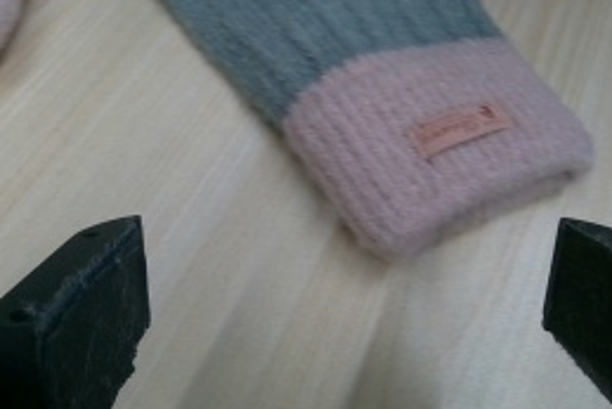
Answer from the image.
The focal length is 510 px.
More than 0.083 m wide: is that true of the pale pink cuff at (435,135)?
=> Nope.
